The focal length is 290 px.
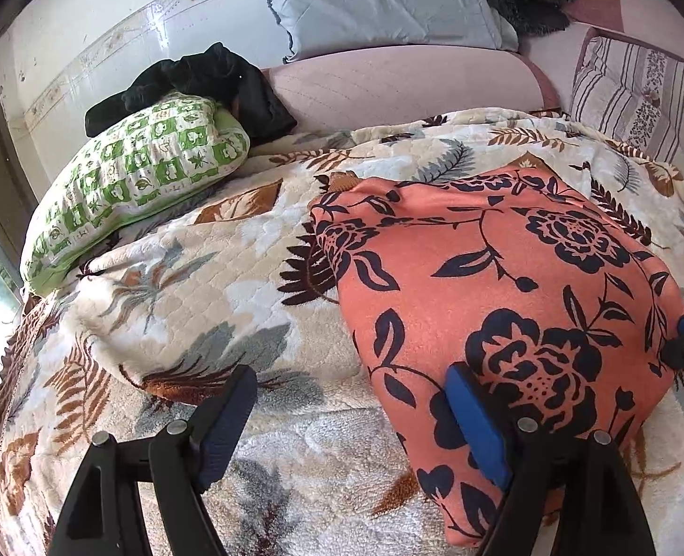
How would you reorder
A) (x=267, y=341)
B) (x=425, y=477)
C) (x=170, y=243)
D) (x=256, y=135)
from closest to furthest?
(x=425, y=477) < (x=267, y=341) < (x=170, y=243) < (x=256, y=135)

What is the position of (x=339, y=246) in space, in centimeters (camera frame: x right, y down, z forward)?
(-0.2, -2.2, 19.6)

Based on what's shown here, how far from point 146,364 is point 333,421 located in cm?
16.1

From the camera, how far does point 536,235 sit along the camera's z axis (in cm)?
14.4

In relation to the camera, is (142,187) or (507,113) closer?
(142,187)

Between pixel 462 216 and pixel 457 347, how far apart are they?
10.3cm

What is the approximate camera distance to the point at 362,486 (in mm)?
113

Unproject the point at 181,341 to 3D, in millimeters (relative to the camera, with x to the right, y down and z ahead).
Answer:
(-134, 51, 209)

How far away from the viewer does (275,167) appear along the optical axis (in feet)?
1.49

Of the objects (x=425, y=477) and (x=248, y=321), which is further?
(x=248, y=321)

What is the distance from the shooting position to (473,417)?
0.08 m

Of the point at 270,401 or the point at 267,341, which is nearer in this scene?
the point at 270,401

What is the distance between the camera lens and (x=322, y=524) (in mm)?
101

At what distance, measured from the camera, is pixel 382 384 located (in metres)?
0.12

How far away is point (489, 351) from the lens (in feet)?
0.35

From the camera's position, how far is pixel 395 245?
167mm

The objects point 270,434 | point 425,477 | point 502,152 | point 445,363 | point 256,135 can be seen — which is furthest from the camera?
point 256,135

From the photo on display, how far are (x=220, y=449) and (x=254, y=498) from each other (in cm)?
7.7

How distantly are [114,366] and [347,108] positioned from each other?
532 mm

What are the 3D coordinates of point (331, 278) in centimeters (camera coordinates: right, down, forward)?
(-0.8, 0.1, 23.5)

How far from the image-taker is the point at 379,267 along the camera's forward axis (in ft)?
0.53

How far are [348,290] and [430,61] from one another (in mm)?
592
